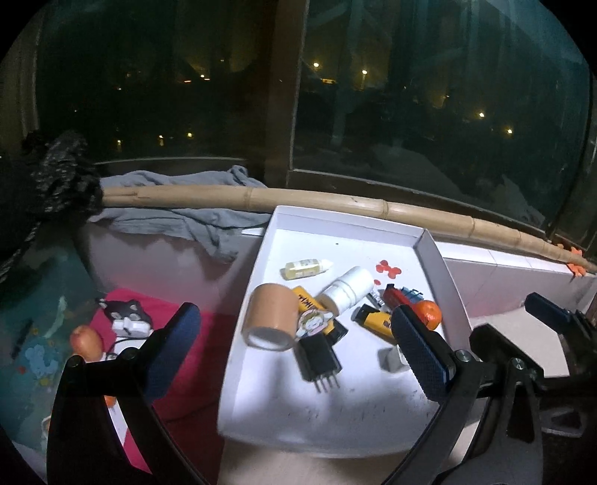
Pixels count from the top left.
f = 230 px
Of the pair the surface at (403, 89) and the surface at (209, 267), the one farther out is the surface at (209, 267).
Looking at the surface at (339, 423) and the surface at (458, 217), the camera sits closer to the surface at (339, 423).
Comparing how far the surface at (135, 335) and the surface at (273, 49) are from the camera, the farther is the surface at (135, 335).
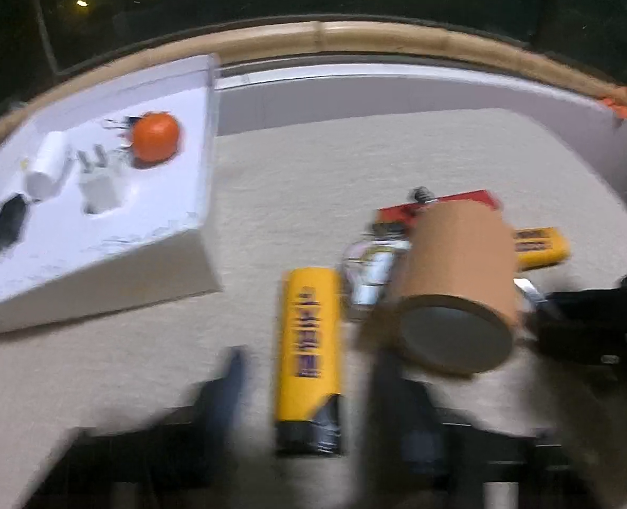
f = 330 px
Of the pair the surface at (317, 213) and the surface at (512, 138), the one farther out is the surface at (512, 138).
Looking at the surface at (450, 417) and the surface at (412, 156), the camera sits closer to the surface at (450, 417).
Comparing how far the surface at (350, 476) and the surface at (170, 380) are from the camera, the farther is the surface at (170, 380).
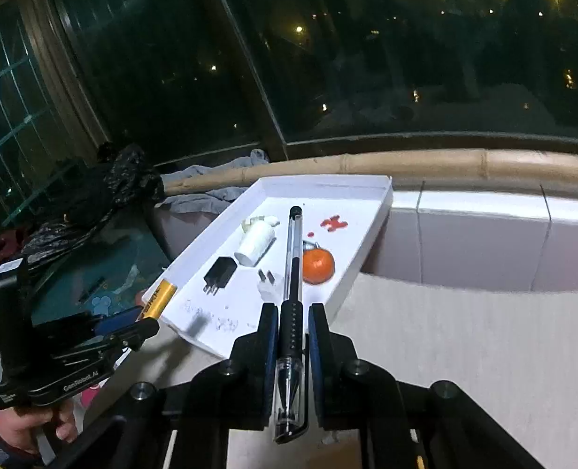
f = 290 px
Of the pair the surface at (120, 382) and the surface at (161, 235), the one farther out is the surface at (161, 235).
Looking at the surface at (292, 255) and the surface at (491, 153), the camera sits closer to the surface at (292, 255).
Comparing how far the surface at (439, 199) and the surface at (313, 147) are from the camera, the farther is the surface at (313, 147).
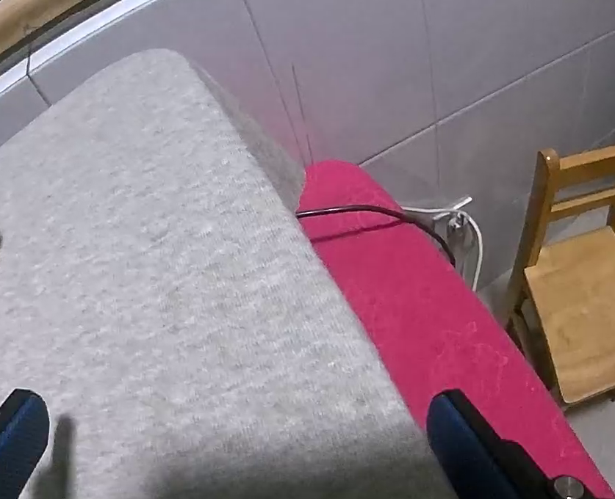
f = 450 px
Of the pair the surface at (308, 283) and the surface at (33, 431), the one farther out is the surface at (308, 283).
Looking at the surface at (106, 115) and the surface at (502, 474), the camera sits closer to the surface at (502, 474).
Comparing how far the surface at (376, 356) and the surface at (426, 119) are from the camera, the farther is the surface at (426, 119).
